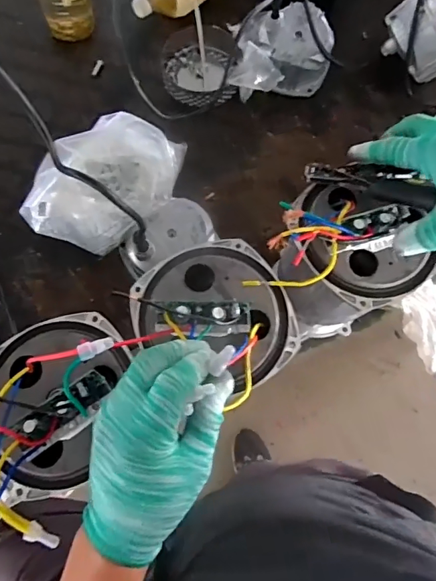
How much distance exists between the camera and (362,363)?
4.797ft

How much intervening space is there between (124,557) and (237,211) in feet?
1.62

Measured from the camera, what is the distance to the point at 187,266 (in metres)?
0.41

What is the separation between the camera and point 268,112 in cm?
72.4

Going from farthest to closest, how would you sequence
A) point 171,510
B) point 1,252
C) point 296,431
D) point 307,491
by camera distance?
point 296,431, point 1,252, point 307,491, point 171,510

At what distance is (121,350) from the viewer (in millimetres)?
384

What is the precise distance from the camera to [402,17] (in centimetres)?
68.1

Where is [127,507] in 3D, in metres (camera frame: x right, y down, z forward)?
(-0.058, 0.137, 0.297)

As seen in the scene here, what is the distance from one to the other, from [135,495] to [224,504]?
0.22 metres

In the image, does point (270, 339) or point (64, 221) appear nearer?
point (270, 339)

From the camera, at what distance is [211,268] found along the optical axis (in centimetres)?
40.6

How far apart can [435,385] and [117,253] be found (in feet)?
3.96

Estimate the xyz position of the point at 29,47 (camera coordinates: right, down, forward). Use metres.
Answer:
(-0.338, -0.435, 0.756)

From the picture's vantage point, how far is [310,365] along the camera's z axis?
56.74 inches

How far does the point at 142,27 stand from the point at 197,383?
75.4 centimetres

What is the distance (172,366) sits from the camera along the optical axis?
305mm

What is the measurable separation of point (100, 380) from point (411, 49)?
673mm

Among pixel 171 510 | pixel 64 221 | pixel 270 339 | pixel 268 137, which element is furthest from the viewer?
pixel 268 137

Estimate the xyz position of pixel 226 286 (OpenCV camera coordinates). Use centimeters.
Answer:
(0.7, -0.5, 39.9)

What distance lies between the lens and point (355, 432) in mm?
1424

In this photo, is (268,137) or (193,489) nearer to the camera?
(193,489)

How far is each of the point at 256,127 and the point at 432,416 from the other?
114.7 cm
